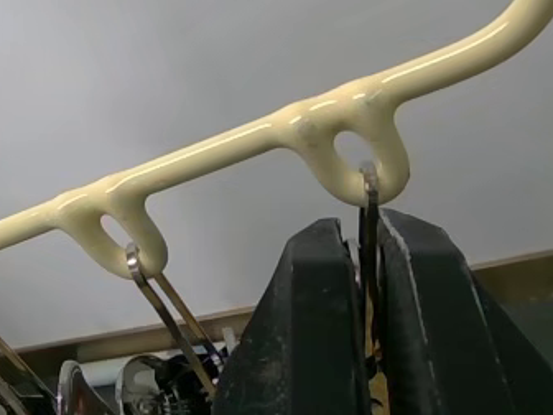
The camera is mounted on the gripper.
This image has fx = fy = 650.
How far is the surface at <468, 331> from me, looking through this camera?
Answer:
7.1 cm
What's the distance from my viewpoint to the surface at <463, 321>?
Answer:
7.2 cm
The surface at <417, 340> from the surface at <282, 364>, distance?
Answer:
1.5 cm
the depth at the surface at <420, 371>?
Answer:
6.9 cm
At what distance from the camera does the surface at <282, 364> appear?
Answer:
6.8 cm
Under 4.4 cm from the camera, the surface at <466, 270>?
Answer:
no
